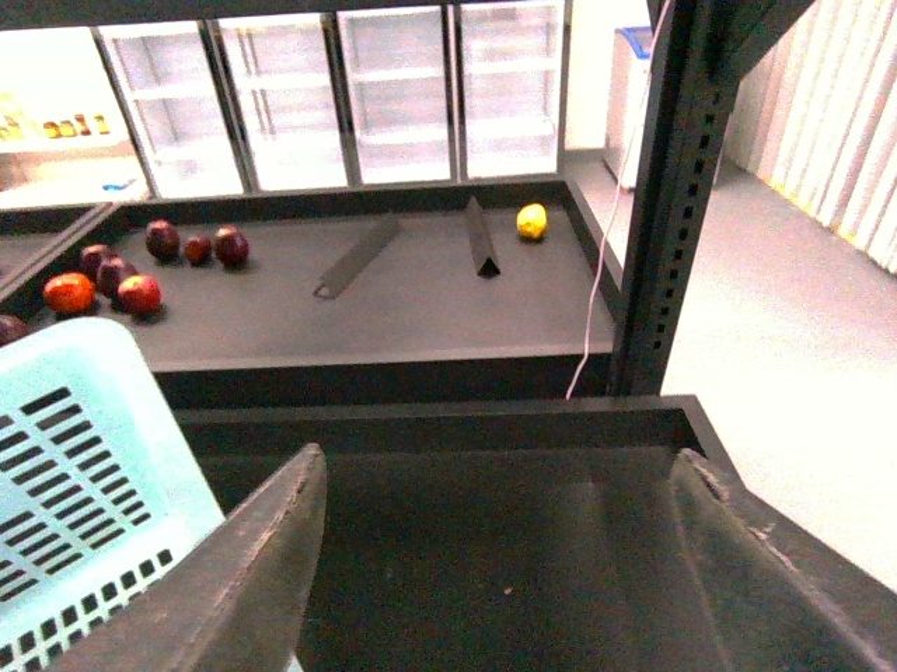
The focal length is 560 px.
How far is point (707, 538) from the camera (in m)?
0.089
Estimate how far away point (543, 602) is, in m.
0.578
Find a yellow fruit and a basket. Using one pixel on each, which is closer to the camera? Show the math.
Yellow fruit: pixel (531, 219), depth ≈ 124.1 cm
Basket: pixel (77, 478), depth ≈ 36.0 cm
Compare the depths: 36.0 < 124.1
Closer to the camera: basket
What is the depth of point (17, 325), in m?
0.969
